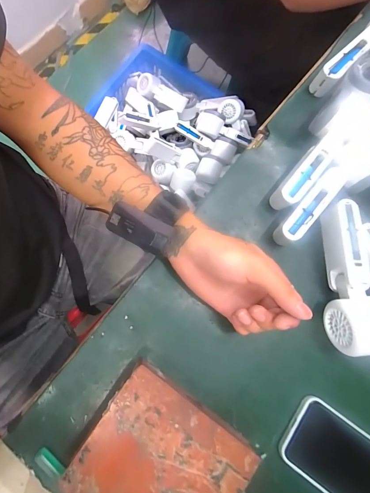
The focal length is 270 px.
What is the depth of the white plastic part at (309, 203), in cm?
32.6
